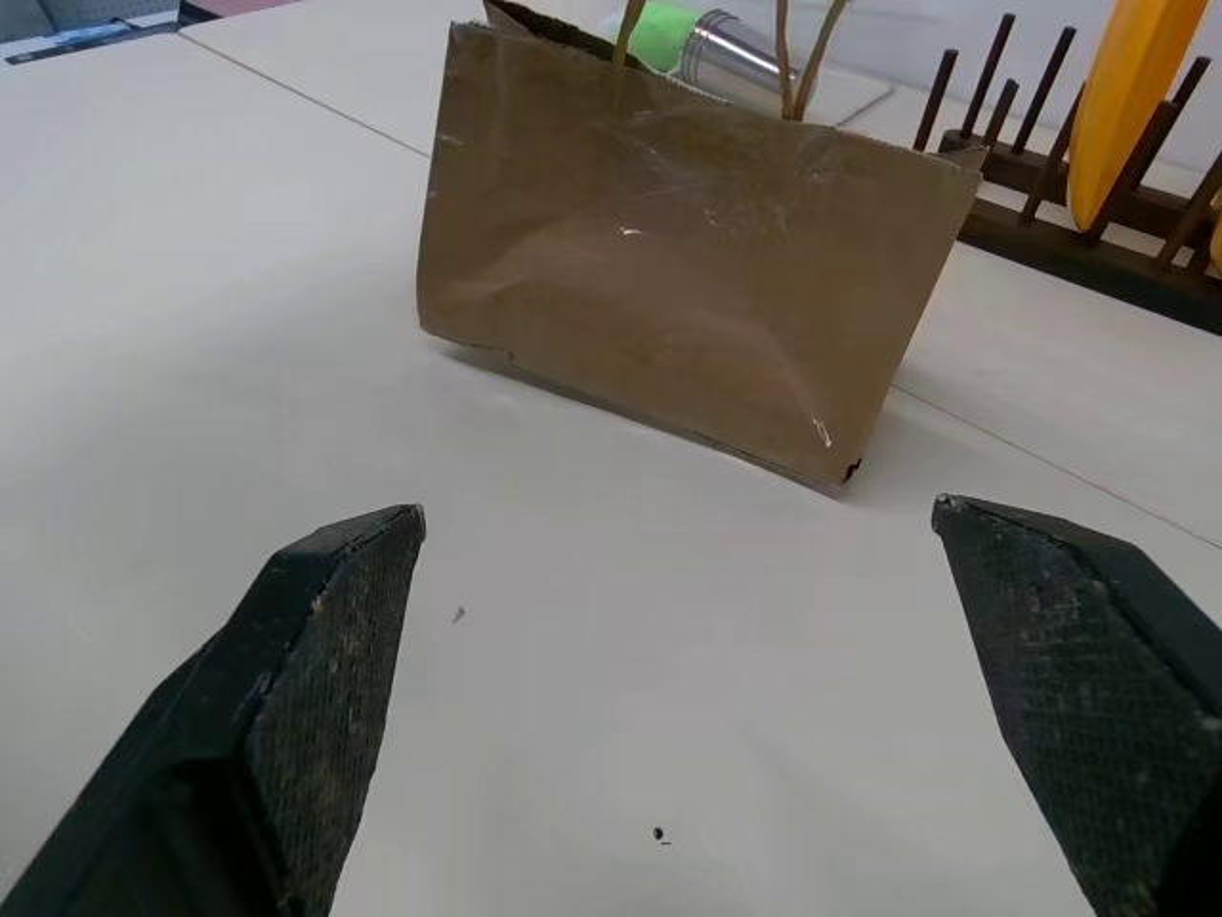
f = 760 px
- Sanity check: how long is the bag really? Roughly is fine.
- 191 mm
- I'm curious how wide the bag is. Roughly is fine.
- 120 mm
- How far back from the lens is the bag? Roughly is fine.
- 283 mm
